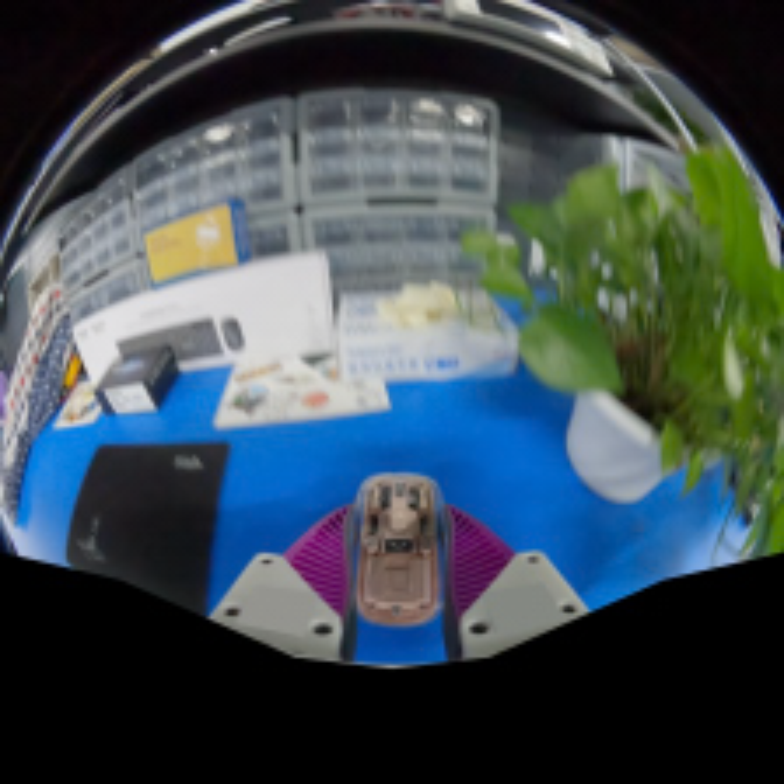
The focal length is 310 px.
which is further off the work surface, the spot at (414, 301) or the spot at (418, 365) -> The spot at (414, 301)
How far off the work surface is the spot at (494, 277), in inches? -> 6.5 in
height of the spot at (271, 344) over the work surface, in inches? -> 1.1 in
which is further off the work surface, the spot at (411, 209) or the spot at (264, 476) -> The spot at (411, 209)
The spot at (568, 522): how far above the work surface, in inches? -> 0.0 in
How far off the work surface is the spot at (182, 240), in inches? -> 8.1 in
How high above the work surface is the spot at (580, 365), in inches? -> 5.4 in
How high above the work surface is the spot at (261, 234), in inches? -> 6.9 in
